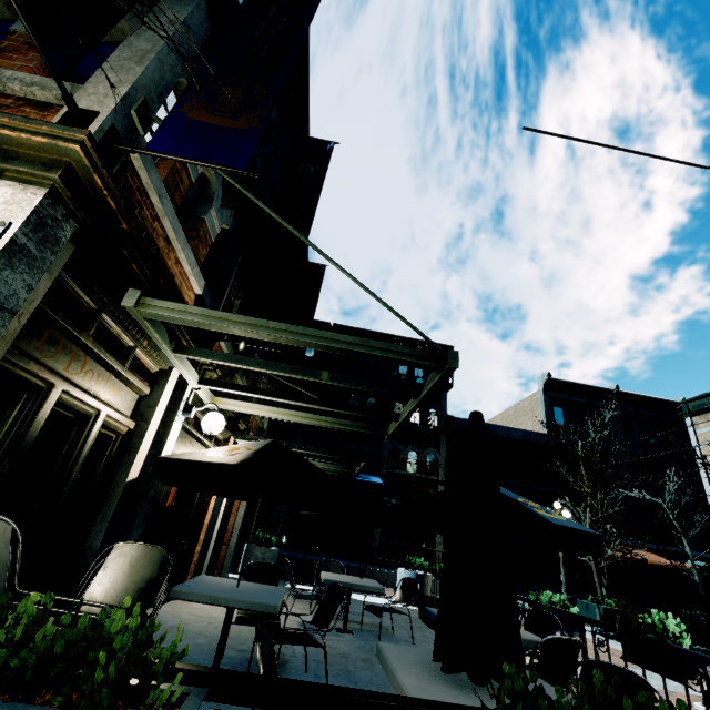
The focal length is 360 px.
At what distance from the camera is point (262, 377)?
10195mm

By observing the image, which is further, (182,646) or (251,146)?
(182,646)

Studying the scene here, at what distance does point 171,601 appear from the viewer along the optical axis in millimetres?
6500

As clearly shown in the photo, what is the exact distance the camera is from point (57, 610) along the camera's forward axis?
217 centimetres

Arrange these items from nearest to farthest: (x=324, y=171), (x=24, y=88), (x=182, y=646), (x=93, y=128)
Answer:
(x=93, y=128) → (x=24, y=88) → (x=182, y=646) → (x=324, y=171)

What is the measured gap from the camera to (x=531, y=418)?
89.6 ft

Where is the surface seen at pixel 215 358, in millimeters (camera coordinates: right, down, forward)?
(-1564, 44, 3988)

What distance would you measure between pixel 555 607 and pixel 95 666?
6702mm

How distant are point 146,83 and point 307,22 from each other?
1.97 meters

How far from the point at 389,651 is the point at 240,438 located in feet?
19.6

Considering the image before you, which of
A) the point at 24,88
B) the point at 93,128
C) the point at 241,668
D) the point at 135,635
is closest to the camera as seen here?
the point at 135,635

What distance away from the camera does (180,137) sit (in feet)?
9.05

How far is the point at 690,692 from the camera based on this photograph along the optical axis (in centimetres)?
623

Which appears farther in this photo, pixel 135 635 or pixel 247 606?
pixel 247 606

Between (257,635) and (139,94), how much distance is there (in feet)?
13.0

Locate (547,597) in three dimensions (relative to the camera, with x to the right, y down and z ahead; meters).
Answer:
(3.26, 4.10, 6.01)

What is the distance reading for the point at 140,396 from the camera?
434 cm

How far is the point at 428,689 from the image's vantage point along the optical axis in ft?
6.48

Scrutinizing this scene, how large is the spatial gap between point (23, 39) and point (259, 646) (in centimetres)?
507

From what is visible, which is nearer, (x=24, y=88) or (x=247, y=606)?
(x=24, y=88)

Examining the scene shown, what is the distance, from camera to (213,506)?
7730mm

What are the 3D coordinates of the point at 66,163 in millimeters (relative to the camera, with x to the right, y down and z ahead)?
(-1803, -1194, 2215)

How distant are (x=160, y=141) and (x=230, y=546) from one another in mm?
10376
